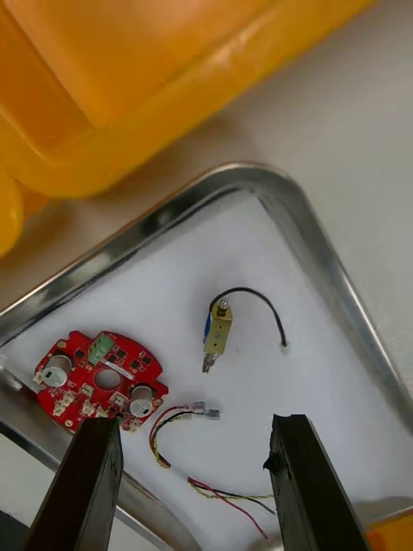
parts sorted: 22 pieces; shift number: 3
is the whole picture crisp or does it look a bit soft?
it looks a bit soft overall, without much crisp fine detail.
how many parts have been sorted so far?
22 pieces
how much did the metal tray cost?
i can't tell what the tray cost from a photo.
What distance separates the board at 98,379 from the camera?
~0.249 meters
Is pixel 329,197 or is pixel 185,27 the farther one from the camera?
pixel 329,197
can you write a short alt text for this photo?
a gripper reaches over a metal tray holding a red circuit board, some wires and a small brass-coloured part.
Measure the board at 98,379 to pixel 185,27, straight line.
~0.227 meters
